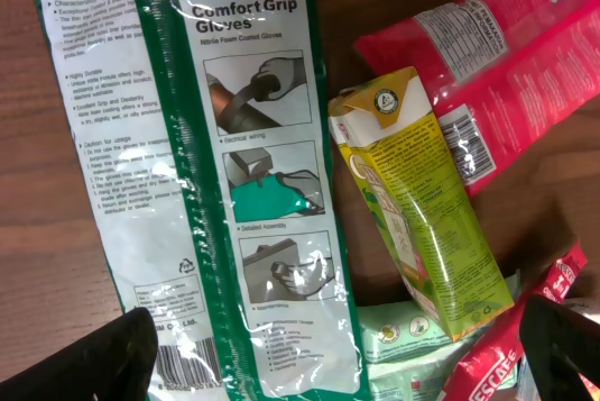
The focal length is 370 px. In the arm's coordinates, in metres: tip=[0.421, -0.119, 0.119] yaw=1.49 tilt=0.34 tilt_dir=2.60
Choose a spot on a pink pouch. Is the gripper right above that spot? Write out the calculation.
Pink pouch: pixel (511, 67)
Going straight down, the gripper lands at: (299, 242)
Error right in the image ≈ 0.109 m
Error up in the image ≈ 0.093 m
Image right, in the arm's axes = (cos(yaw), sin(yaw)) = (cos(1.49), sin(1.49)) = (0.081, 0.997)
Image up, in the arm's axes = (-sin(yaw), cos(yaw)) = (-0.997, 0.081)
Move = error right × image right + error up × image up = 0.109 × (0.081, 0.997) + 0.093 × (-0.997, 0.081) = (-0.084, 0.116) m
New position = tip + move = (0.421, -0.119) + (-0.084, 0.116) = (0.337, -0.003) m
Distance to move = √((-0.084)² + 0.116²) = 0.143 m
Lined up (within 0.02 m)? 0.143 ≥ 0.02, so no
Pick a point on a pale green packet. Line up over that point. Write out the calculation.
Pale green packet: pixel (411, 338)
Going straight down, the gripper lands at: (299, 242)
Error right in the image ≈ 0.066 m
Error up in the image ≈ -0.061 m
Image right, in the arm's axes = (cos(yaw), sin(yaw)) = (cos(1.49), sin(1.49)) = (0.081, 0.997)
Image up, in the arm's axes = (-sin(yaw), cos(yaw)) = (-0.997, 0.081)
Move = error right × image right + error up × image up = 0.066 × (0.081, 0.997) + (-0.061) × (-0.997, 0.081) = (0.066, 0.061) m
New position = tip + move = (0.421, -0.119) + (0.066, 0.061) = (0.487, -0.058) m
Distance to move = √(0.066² + 0.061²) = 0.090 m
Lined up already (within 0.02 m)? 0.090 ≥ 0.02, so no
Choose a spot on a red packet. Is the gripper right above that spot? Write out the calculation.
Red packet: pixel (500, 360)
Going straight down, the gripper lands at: (299, 242)
Error right in the image ≈ 0.121 m
Error up in the image ≈ -0.074 m
Image right, in the arm's axes = (cos(yaw), sin(yaw)) = (cos(1.49), sin(1.49)) = (0.081, 0.997)
Image up, in the arm's axes = (-sin(yaw), cos(yaw)) = (-0.997, 0.081)
Move = error right × image right + error up × image up = 0.121 × (0.081, 0.997) + (-0.074) × (-0.997, 0.081) = (0.084, 0.115) m
New position = tip + move = (0.421, -0.119) + (0.084, 0.115) = (0.505, -0.004) m
Distance to move = √(0.084² + 0.115²) = 0.142 m
Lined up (within 0.02 m)? 0.142 ≥ 0.02, so no
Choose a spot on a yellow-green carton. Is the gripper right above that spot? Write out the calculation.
Yellow-green carton: pixel (422, 202)
Going straight down, the gripper lands at: (299, 242)
Error right in the image ≈ 0.054 m
Error up in the image ≈ 0.025 m
Image right, in the arm's axes = (cos(yaw), sin(yaw)) = (cos(1.49), sin(1.49)) = (0.081, 0.997)
Image up, in the arm's axes = (-sin(yaw), cos(yaw)) = (-0.997, 0.081)
Move = error right × image right + error up × image up = 0.054 × (0.081, 0.997) + 0.025 × (-0.997, 0.081) = (-0.021, 0.056) m
New position = tip + move = (0.421, -0.119) + (-0.021, 0.056) = (0.400, -0.063) m
Distance to move = √((-0.021)² + 0.056²) = 0.060 m
Lined up (within 0.02 m)? 0.060 ≥ 0.02, so no
